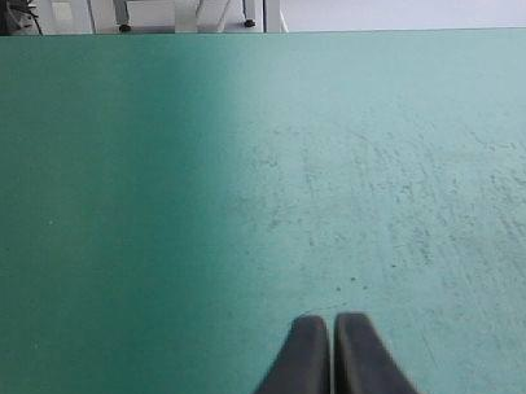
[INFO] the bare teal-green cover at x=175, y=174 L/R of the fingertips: left
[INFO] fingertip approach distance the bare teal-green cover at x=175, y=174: 0.382 m
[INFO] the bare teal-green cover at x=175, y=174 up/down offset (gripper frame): down: 0.094 m
